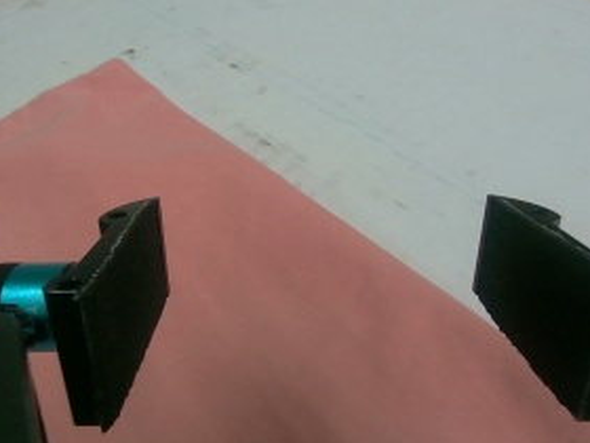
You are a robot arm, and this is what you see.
- Pixel (555, 85) farther than pixel (551, 243) by? In meters, please.
- 0.172m
- Pixel (342, 321) farther than pixel (546, 271) by? In meters, please.
- 0.088m
- Pixel (437, 102) farther than pixel (317, 186) by? In meters, please.
- 0.035m
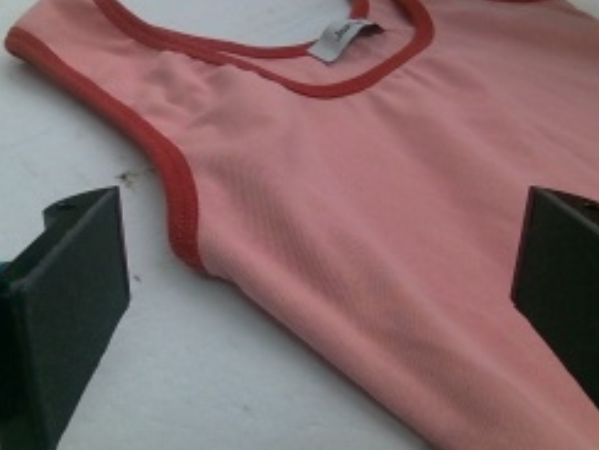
- Pixel (402, 165) farther than pixel (443, 284) by? In meters, please.
- 0.041m
- Pixel (30, 20) farther than pixel (62, 187) by? In meters, please.
- 0.040m
- Pixel (113, 57) farther than pixel (89, 299) by? In meters, please.
- 0.149m
